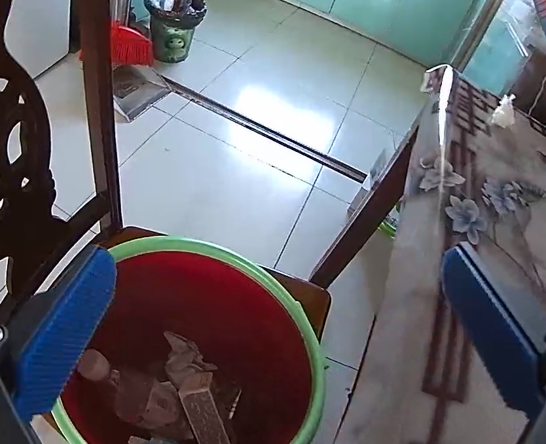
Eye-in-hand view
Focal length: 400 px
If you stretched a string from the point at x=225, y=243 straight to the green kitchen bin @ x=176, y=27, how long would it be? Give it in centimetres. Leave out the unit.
95.5
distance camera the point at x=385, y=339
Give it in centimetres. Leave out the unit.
31.8
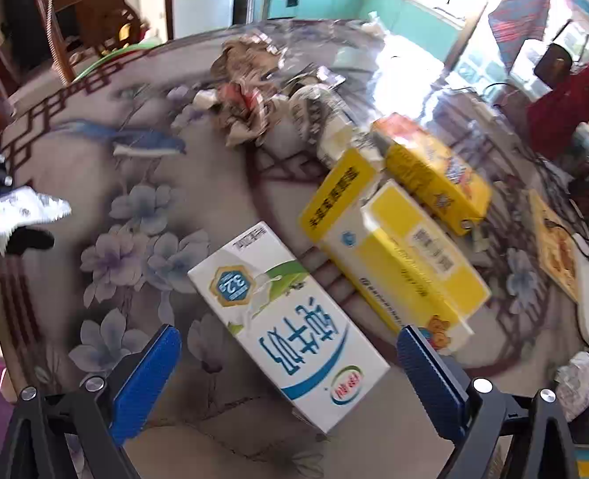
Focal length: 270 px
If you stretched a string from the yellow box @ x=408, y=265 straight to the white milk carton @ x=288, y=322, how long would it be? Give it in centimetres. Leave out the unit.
8.2
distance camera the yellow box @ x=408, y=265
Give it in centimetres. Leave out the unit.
15.8
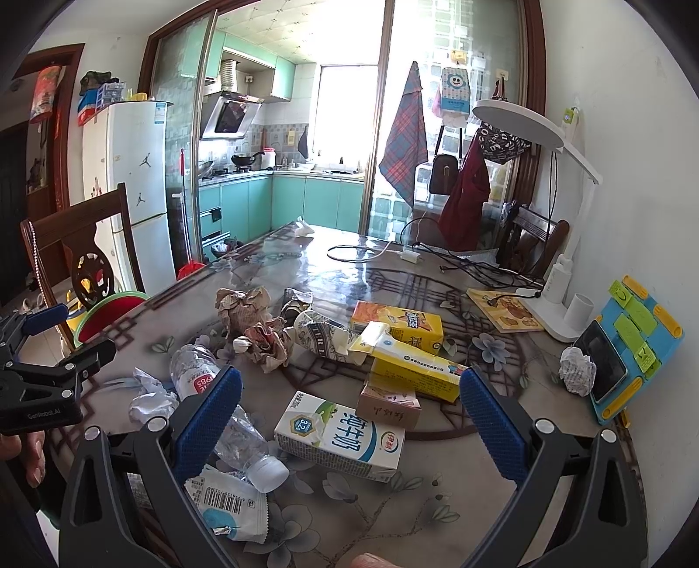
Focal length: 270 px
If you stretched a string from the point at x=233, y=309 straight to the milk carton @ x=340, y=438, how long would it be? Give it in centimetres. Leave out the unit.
22.6
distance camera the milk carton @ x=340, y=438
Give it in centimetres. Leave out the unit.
20.7
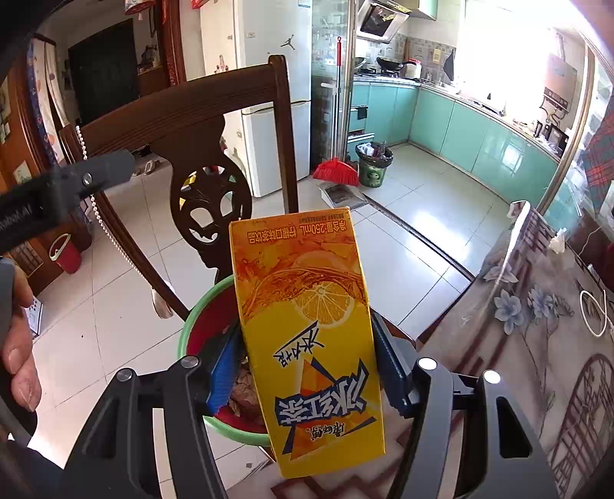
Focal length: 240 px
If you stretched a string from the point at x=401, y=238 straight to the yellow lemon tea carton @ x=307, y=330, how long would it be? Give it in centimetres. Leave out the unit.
138.3
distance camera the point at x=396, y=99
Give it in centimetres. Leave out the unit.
175.9
